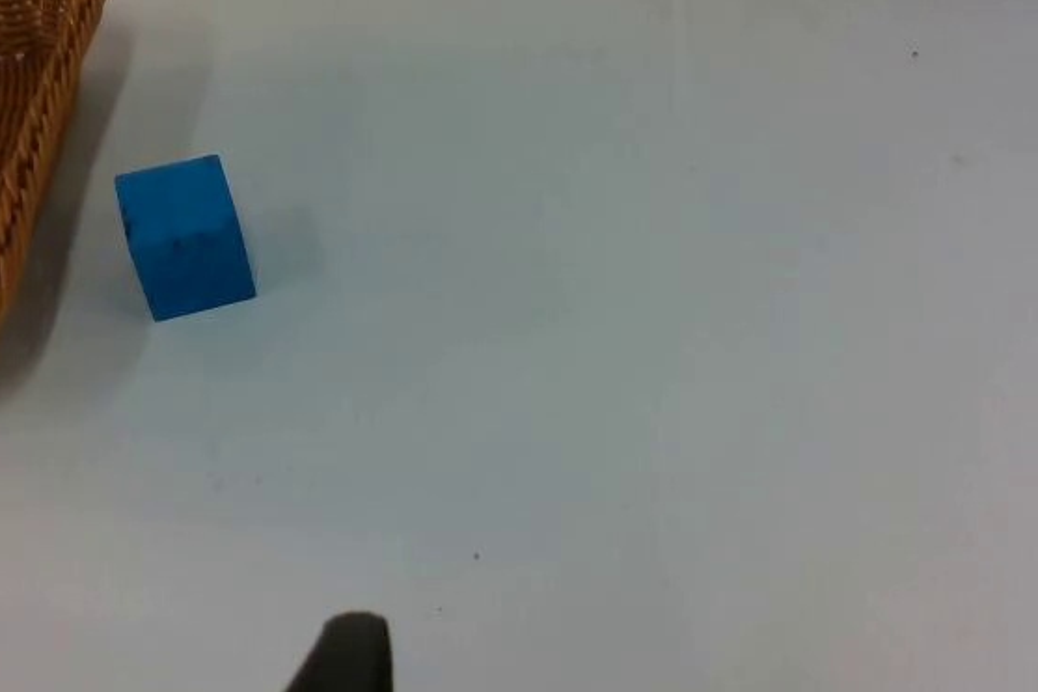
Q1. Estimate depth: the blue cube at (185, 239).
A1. 500mm.

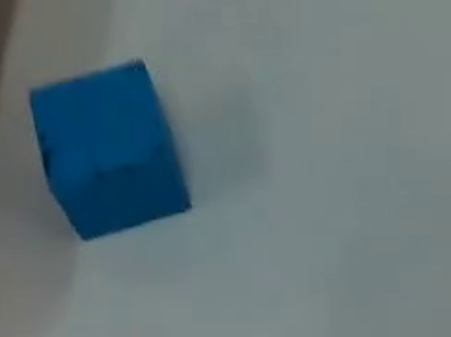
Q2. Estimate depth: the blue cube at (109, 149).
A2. 454mm.

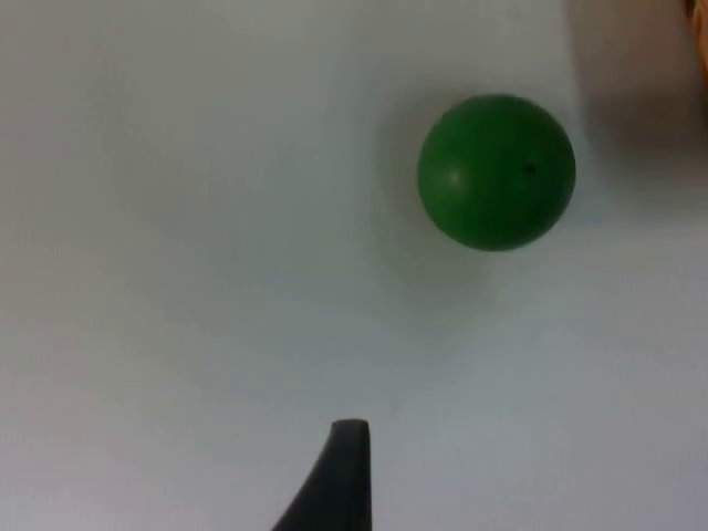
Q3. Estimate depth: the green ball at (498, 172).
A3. 178mm.

